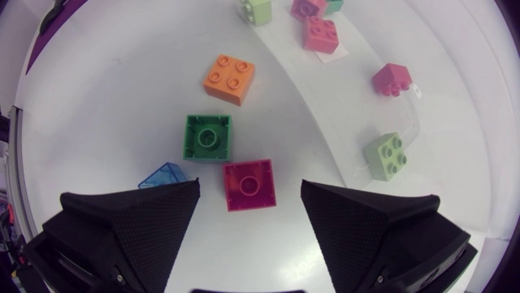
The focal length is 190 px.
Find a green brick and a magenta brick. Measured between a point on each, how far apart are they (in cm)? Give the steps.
Green brick: at (208, 127), depth ≈ 13.5 cm
Magenta brick: at (248, 175), depth ≈ 12.2 cm
Offset in the image plane ≈ 4.4 cm
Depth offset = 13.5 - 12.2 = 1.3 cm
Distance = √(offset in the image plane² + depth offset²) = √(4.4² + 1.3²) = 4.6 cm
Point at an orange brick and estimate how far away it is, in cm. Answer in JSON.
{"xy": [226, 84], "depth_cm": 13.5}
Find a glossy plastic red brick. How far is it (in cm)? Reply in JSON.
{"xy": [320, 33], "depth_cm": 14.4}
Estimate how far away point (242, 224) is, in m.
0.131
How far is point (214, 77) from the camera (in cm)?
13.6
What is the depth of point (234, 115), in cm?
14.9
